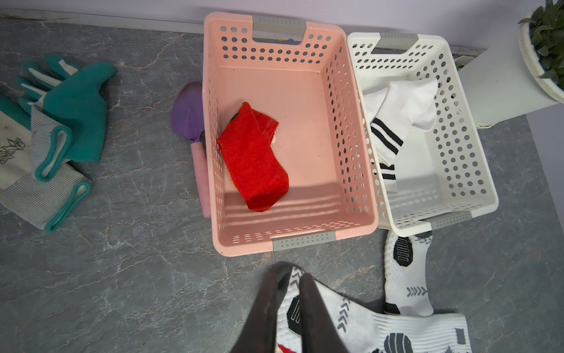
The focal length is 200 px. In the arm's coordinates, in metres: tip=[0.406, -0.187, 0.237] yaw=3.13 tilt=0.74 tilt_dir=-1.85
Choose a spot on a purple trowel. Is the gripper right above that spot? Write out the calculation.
Purple trowel: at (189, 115)
Where the gripper would land: (256, 251)
Gap right in the image ≈ -0.099 m
Gap up in the image ≈ 0.177 m
Image right, in the arm's axes = (cos(yaw), sin(yaw)) = (cos(3.13), sin(3.13)) = (-1.000, 0.012)
Image up, in the arm's axes = (-sin(yaw), cos(yaw)) = (-0.012, -1.000)
Move = gap right × image right + gap up × image up = -0.099 × (-1.000, 0.012) + 0.177 × (-0.012, -1.000) = (0.097, -0.178) m
Target = tip + move = (0.406, -0.187) + (0.097, -0.178) = (0.503, -0.365) m
Distance to move = √(0.097² + (-0.178)²) = 0.203 m
Lined up (within 0.02 m)? 0.203 ≥ 0.02, so no
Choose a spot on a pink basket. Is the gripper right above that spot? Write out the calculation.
Pink basket: at (303, 239)
Where the gripper would land: (256, 251)
Gap right in the image ≈ 0.056 m
Gap up in the image ≈ 0.011 m
Image right, in the arm's axes = (cos(yaw), sin(yaw)) = (cos(3.13), sin(3.13)) = (-1.000, 0.012)
Image up, in the arm's axes = (-sin(yaw), cos(yaw)) = (-0.012, -1.000)
Move = gap right × image right + gap up × image up = 0.056 × (-1.000, 0.012) + 0.011 × (-0.012, -1.000) = (-0.056, -0.010) m
Target = tip + move = (0.406, -0.187) + (-0.056, -0.010) = (0.350, -0.197) m
Distance to move = √((-0.056)² + (-0.010)²) = 0.057 m
Lined up (within 0.02 m)? 0.057 ≥ 0.02, so no
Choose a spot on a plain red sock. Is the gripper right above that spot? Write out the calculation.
Plain red sock: at (253, 158)
Where the gripper would land: (256, 251)
Gap right in the image ≈ -0.002 m
Gap up in the image ≈ 0.118 m
Image right, in the arm's axes = (cos(yaw), sin(yaw)) = (cos(3.13), sin(3.13)) = (-1.000, 0.012)
Image up, in the arm's axes = (-sin(yaw), cos(yaw)) = (-0.012, -1.000)
Move = gap right × image right + gap up × image up = -0.002 × (-1.000, 0.012) + 0.118 × (-0.012, -1.000) = (0.001, -0.118) m
Target = tip + move = (0.406, -0.187) + (0.001, -0.118) = (0.407, -0.305) m
Distance to move = √(0.001² + (-0.118)²) = 0.118 m
Lined up (within 0.02 m)? 0.118 ≥ 0.02, so no
